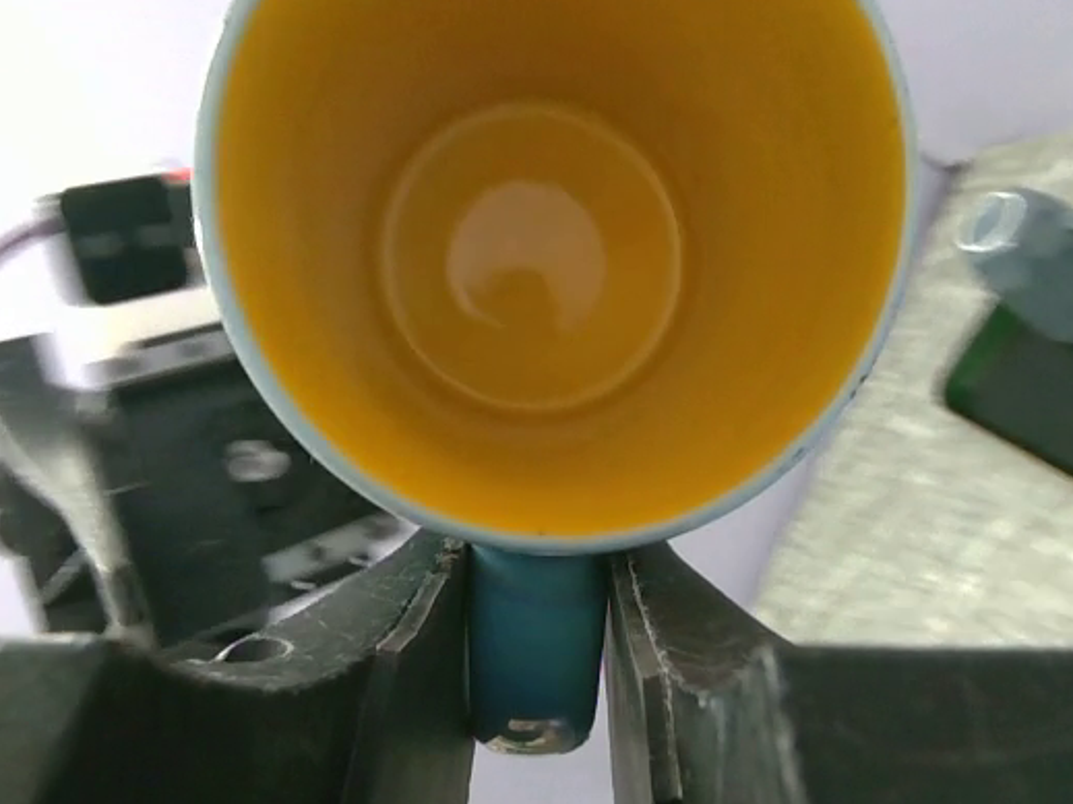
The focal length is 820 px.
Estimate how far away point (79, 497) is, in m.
0.211
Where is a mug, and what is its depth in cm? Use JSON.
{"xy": [550, 180], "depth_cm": 14.3}
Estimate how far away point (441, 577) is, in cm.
9.8
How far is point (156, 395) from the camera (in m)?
0.260
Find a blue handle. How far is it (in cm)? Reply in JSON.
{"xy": [538, 604], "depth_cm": 11.7}
